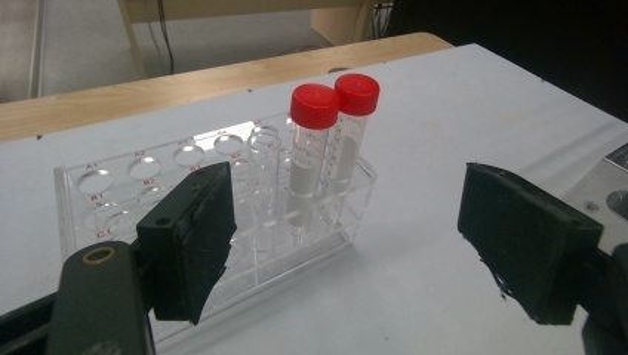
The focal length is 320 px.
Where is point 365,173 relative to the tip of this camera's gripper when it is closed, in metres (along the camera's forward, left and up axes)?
(0.075, -0.020, 0.004)

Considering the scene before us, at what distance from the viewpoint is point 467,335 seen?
0.199m

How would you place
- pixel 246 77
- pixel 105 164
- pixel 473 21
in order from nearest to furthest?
1. pixel 105 164
2. pixel 246 77
3. pixel 473 21

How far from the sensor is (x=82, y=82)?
154.3cm

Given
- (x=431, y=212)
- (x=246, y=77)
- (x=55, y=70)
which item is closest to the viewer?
(x=431, y=212)

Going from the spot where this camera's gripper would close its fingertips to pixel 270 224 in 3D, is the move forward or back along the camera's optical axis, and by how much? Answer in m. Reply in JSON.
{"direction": "forward", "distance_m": 0.051}

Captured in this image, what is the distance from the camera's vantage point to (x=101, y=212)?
15.3 centimetres

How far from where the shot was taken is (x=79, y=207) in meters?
0.154

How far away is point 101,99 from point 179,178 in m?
0.266

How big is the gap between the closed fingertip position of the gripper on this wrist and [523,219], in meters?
0.055

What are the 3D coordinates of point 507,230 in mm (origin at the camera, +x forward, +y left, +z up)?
(79, -48, -13)

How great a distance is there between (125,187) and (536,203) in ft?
0.572

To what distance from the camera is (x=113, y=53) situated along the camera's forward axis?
175.8 centimetres

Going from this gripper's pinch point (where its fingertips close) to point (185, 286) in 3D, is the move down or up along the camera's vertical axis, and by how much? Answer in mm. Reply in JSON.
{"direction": "down", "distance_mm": 20}

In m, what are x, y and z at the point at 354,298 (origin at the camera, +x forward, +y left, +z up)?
(0.209, -0.027, -0.078)

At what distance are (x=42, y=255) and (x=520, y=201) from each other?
0.267m

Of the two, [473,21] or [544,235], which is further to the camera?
[473,21]

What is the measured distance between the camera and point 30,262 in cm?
20.4

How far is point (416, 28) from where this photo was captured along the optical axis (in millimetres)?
1292

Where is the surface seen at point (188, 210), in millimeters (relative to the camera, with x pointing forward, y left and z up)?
(70, 27, -7)

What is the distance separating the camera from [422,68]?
448 mm

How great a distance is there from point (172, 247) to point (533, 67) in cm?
114.6

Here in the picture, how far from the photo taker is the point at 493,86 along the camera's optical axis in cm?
43.1

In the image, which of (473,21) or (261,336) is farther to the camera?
(473,21)

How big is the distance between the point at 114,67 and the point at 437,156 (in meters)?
1.861

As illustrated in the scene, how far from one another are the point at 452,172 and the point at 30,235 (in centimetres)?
33.8

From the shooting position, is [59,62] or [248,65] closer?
[248,65]
